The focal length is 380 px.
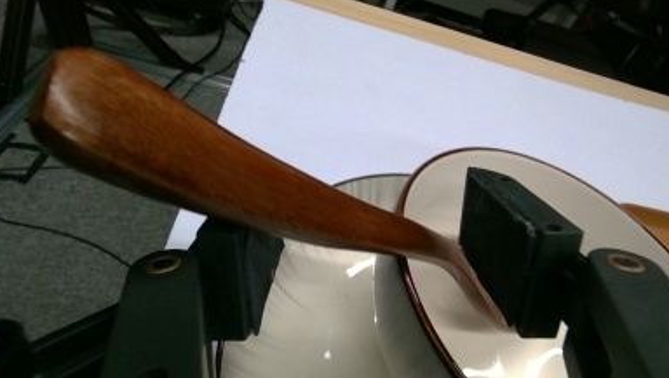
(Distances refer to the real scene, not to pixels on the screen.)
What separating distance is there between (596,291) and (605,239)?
0.11 meters

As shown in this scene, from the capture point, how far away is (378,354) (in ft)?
0.49

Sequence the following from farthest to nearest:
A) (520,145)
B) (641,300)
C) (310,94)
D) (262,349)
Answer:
(520,145) → (310,94) → (262,349) → (641,300)

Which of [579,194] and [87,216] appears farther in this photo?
[87,216]

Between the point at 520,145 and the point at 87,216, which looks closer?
the point at 520,145

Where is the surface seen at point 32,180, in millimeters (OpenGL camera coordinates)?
(-696, 20, -892)

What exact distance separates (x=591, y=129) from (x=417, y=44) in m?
0.18

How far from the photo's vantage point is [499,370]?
5.74 inches

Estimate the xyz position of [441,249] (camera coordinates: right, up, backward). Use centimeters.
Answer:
(2.7, -1.5, -9.4)

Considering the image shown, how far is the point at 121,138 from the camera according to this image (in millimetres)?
48

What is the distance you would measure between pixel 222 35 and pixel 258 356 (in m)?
1.52

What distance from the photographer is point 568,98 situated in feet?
1.20

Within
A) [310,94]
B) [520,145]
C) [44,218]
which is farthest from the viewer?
[44,218]

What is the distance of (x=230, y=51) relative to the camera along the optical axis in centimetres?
141.6

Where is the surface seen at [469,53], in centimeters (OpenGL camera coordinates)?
(14.9, 15.0, -41.4)

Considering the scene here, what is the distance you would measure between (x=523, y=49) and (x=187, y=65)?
102.6cm

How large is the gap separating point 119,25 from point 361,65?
4.461ft

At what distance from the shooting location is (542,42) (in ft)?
3.43

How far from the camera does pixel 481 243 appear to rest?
0.294 feet

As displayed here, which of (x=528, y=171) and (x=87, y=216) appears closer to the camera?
(x=528, y=171)

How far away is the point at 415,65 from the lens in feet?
1.06

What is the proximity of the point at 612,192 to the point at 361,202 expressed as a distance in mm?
281

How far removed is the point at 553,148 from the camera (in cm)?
29.6
